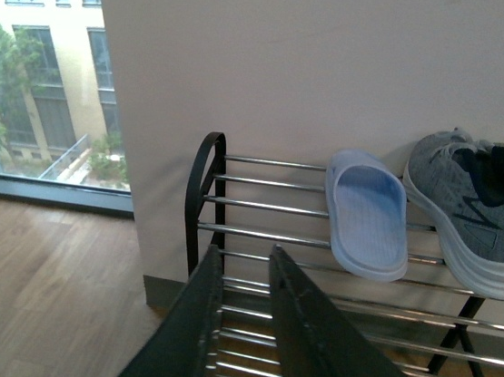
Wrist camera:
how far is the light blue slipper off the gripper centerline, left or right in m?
Relative to the jaws, the side-to-side position of the light blue slipper is 0.187m right.
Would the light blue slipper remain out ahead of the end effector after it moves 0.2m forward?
yes
